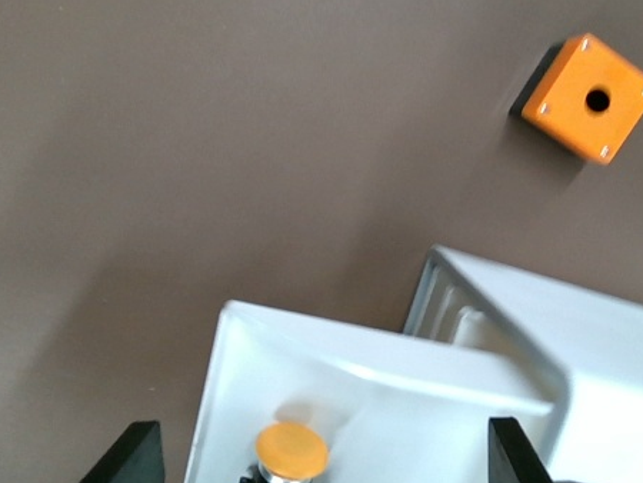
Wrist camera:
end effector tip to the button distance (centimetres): 13.9
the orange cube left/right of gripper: right
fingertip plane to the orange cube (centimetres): 29.3
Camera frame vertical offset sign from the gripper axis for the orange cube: up
